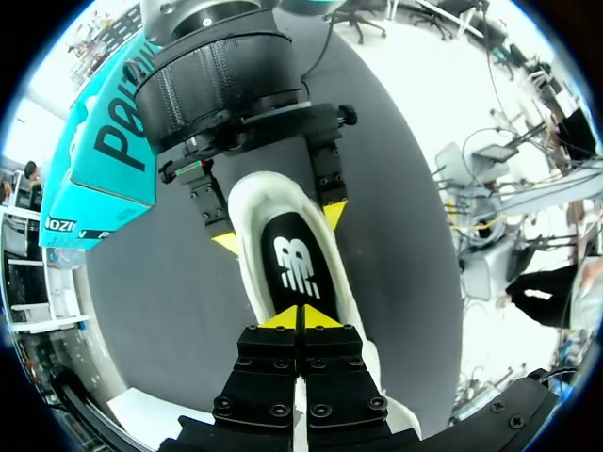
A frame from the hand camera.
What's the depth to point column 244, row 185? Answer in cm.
10.4

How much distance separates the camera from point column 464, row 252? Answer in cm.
77.1

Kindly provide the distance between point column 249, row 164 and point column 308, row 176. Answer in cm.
7.7

